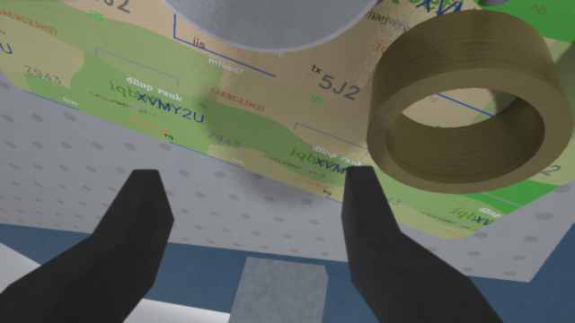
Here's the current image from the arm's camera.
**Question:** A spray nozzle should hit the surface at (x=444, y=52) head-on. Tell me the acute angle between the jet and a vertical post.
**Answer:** ~90 degrees

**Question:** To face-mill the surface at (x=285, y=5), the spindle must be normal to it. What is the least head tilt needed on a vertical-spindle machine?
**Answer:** ~70 degrees

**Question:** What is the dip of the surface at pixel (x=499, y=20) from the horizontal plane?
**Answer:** ~90 degrees

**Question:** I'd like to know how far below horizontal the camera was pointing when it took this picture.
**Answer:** ~36 degrees

